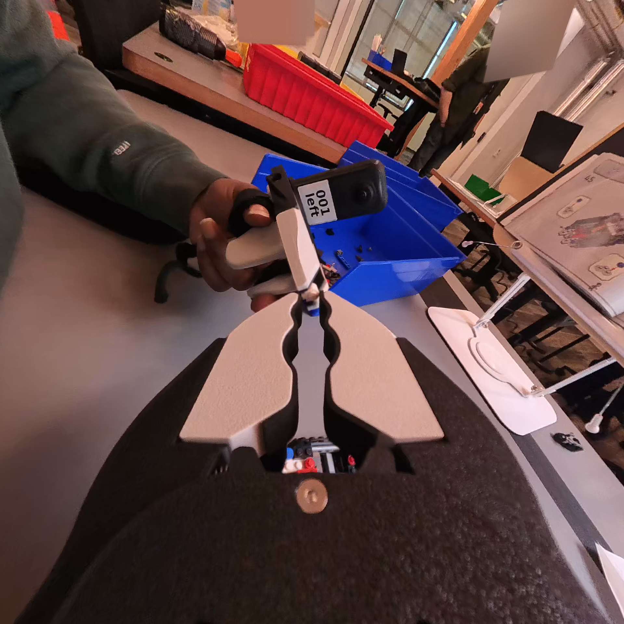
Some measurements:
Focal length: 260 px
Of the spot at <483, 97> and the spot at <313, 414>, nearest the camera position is the spot at <313, 414>.
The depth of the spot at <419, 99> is 112 in.
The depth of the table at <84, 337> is 8 in.
